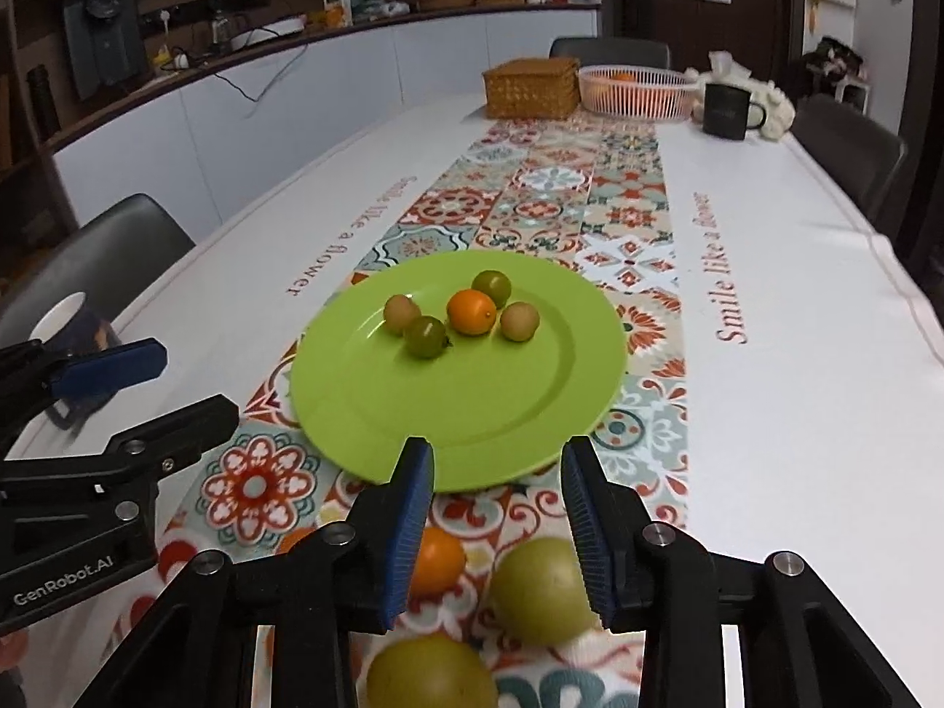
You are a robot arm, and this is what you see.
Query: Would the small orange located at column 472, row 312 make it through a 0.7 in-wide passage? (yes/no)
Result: No
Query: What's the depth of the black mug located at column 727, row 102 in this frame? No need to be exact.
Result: Roughly 25 in
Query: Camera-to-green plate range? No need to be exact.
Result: Roughly 10 in
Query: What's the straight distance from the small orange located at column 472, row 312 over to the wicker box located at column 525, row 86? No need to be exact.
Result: Roughly 24 in
